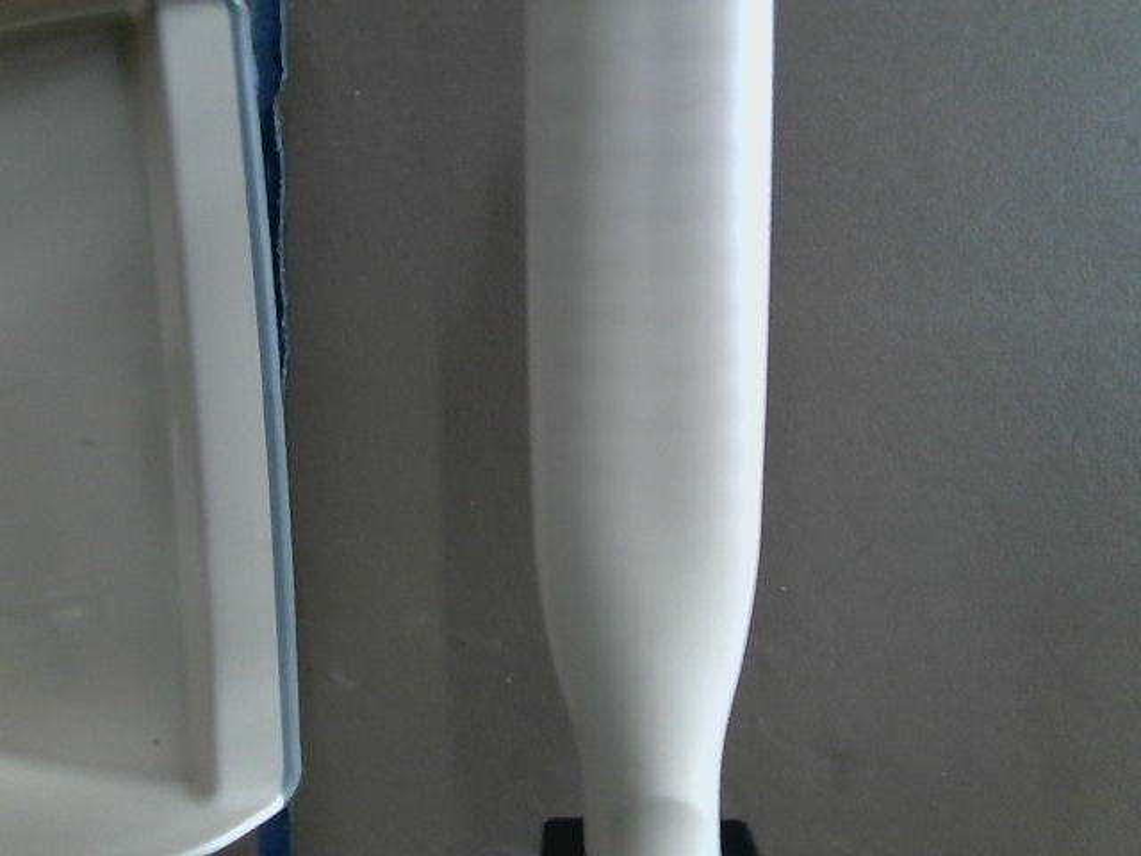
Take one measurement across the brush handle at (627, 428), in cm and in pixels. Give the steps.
Actual size ≈ 3.9 cm
Endpoints: (532, 428), (762, 428)
Size in the image = 762 - 532 = 230 px
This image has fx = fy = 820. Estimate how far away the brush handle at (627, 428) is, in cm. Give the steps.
Distance = focal length × actual size / size in the image = 820 × 3.9 / 230 = 13.9 cm
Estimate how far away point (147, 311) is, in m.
0.232
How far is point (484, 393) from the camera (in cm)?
23.4
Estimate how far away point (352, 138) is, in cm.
22.9
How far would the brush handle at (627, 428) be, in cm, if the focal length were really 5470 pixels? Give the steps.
Distance = focal length × actual size / size in the image = 5470 × 3.9 / 230 = 92.8 cm
